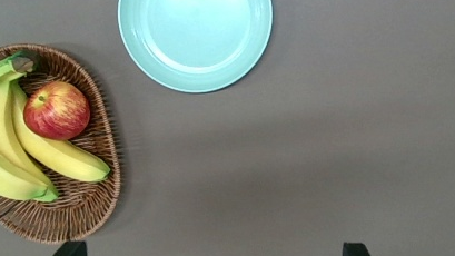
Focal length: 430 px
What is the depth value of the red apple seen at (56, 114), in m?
0.526 m
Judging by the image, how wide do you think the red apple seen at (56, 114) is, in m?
0.072 m
